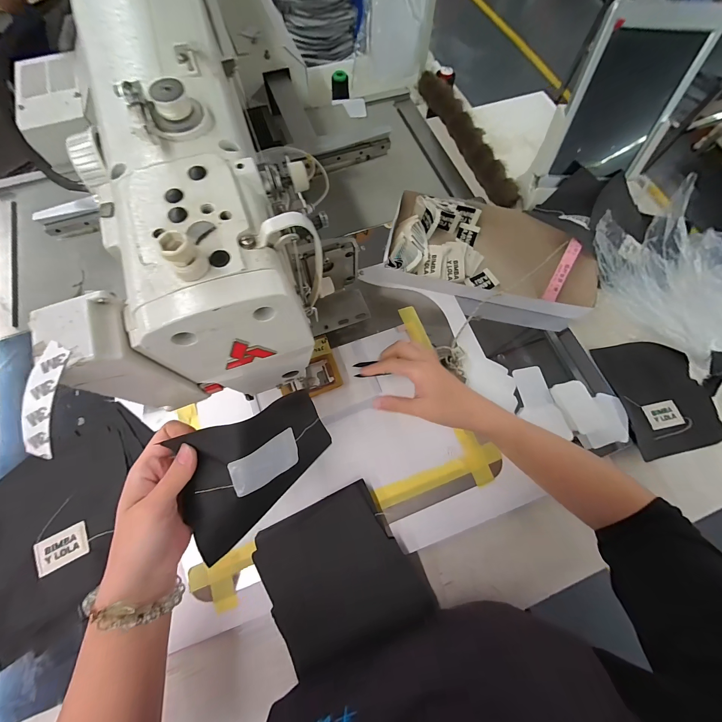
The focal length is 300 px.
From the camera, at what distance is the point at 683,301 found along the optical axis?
42.7 cm

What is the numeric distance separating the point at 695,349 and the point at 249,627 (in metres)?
0.687

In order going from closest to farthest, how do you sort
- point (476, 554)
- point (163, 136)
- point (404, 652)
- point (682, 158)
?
1. point (163, 136)
2. point (404, 652)
3. point (476, 554)
4. point (682, 158)

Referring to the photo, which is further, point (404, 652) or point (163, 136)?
point (404, 652)

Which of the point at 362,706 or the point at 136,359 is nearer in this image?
the point at 136,359

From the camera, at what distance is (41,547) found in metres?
0.325

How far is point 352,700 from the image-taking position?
0.255 metres

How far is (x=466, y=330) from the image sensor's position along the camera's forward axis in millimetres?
449

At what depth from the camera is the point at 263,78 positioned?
551 mm

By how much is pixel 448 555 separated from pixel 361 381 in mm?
242

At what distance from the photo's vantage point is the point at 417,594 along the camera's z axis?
1.126ft

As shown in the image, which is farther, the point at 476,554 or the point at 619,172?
the point at 619,172

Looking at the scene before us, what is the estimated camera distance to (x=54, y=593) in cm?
31.6

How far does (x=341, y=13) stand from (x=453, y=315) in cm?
135.8

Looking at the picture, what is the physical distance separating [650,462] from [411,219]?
49.4 cm

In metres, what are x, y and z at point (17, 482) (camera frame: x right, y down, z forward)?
(-0.419, 0.149, 0.370)

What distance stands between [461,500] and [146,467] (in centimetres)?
34.2

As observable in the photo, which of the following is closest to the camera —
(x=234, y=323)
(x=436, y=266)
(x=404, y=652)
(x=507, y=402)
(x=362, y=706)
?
(x=234, y=323)

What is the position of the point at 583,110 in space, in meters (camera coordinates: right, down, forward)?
(0.321, -0.362, 0.438)

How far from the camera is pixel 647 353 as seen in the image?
0.477 meters

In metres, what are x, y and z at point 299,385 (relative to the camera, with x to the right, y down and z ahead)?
(-0.085, 0.034, 0.421)

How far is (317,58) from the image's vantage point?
1186 millimetres

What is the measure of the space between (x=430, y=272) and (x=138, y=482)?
1.414 ft
